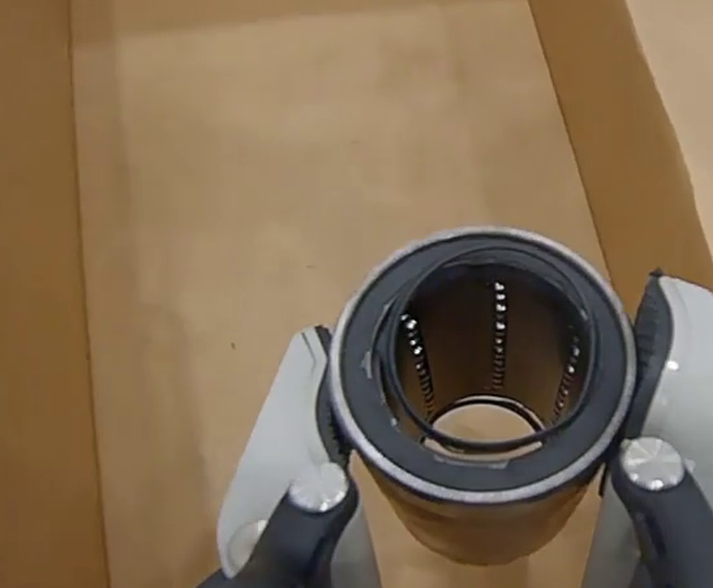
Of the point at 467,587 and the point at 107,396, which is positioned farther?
the point at 107,396

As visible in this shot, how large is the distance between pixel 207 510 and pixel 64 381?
0.064 m

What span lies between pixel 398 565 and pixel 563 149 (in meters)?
0.186

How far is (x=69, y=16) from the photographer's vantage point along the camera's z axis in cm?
30.4

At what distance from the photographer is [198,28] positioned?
11.77 inches

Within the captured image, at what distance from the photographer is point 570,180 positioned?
0.870 ft

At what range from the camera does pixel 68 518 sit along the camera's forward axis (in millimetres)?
210

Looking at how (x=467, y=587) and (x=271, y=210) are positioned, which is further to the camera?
(x=271, y=210)

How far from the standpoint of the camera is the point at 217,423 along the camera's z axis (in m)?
0.243

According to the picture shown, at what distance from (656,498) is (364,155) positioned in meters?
0.219

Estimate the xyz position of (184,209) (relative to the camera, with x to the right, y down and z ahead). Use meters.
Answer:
(-0.067, -0.033, 0.272)

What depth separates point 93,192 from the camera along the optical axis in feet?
0.906

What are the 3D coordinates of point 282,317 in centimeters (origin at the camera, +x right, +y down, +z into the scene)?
(-2.9, 1.0, 25.4)

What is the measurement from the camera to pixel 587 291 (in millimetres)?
107

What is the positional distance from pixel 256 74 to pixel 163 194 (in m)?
0.066

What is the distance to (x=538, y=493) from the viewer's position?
0.092m

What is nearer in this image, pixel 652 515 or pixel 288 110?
pixel 652 515

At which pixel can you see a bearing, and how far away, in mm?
(490, 473), 95 mm
